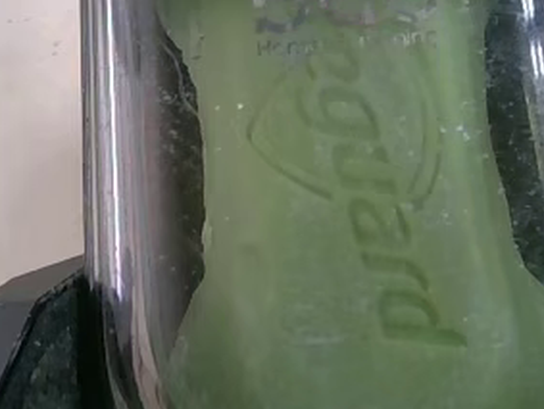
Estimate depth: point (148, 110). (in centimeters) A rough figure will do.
approx. 9 cm

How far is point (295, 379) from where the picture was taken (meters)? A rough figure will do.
approx. 0.08 m

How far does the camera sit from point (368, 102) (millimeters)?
approx. 84 mm

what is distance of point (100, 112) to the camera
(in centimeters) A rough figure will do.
approx. 9 cm

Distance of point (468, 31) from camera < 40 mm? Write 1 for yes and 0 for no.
0

